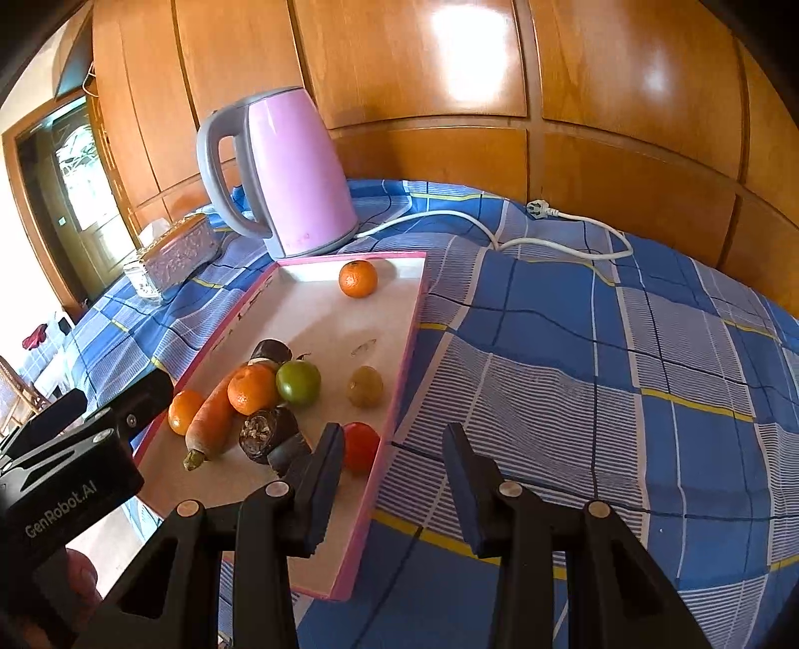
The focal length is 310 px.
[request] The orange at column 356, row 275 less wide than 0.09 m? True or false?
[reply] true
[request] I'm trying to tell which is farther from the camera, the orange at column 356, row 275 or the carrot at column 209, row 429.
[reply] orange
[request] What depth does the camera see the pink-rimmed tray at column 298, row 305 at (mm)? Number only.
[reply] 312
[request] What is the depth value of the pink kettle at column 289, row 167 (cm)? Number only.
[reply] 30.8
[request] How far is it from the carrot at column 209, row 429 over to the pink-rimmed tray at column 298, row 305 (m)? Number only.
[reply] 0.167
